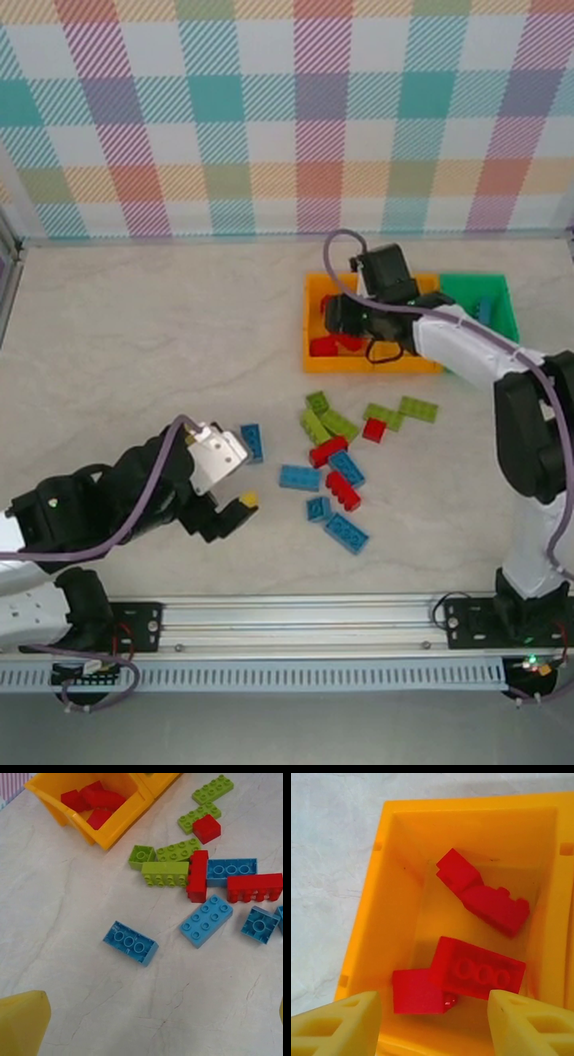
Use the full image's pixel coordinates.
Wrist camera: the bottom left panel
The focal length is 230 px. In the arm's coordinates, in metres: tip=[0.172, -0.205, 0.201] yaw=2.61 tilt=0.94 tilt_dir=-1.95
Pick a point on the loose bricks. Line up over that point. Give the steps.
Loose bricks: at (206, 919)
Where the gripper would land: (198, 1020)
Gap right in the picture: about 0.020 m
Gap up in the picture: about 0.110 m
Picture right, in the arm's axes = (cos(yaw), sin(yaw)) = (cos(2.61), sin(2.61)) = (-0.862, 0.507)
Picture up, in the arm's axes = (-sin(yaw), cos(yaw)) = (-0.507, -0.862)
Move = gap right * picture right + gap up * picture up = 0.020 * (-0.862, 0.507) + 0.110 * (-0.507, -0.862) = (-0.073, -0.085) m
Target = tip + move = (0.172, -0.205) + (-0.073, -0.085) = (0.099, -0.290) m
Distance to move = sqrt((-0.073)^2 + (-0.085)^2) = 0.112 m
Lined up already (within 0.02 m)? 0.112 >= 0.02, so no
